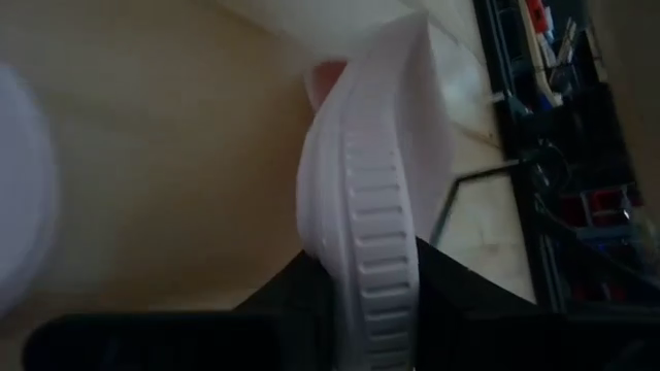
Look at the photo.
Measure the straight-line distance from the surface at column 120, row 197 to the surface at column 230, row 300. 2.2 in.
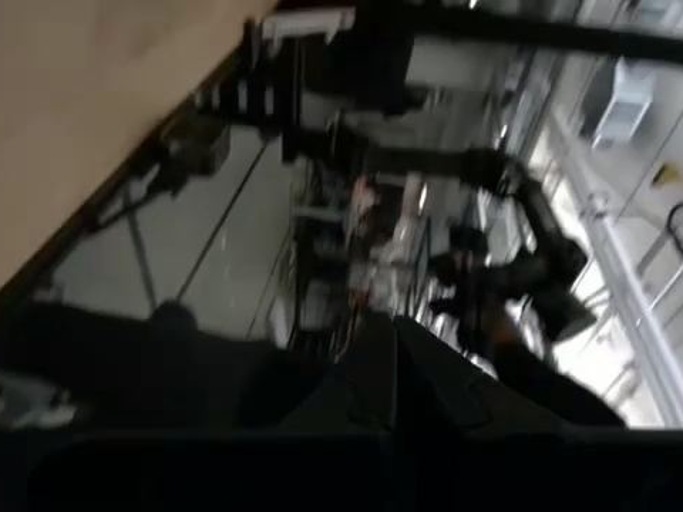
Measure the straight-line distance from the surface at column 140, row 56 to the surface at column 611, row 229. 147.7 in.
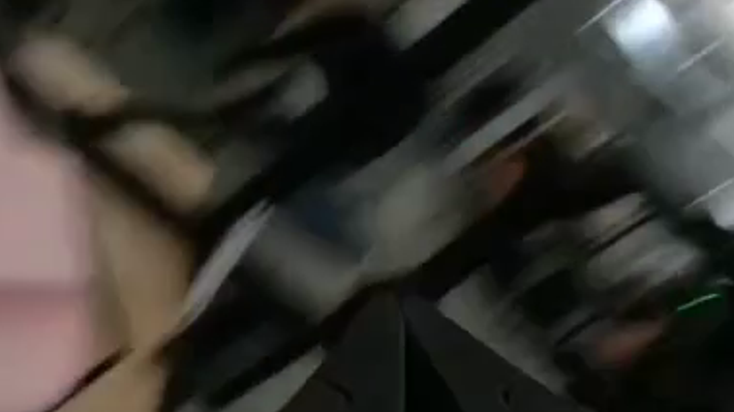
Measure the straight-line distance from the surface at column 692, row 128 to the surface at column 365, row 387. 137.8 in.
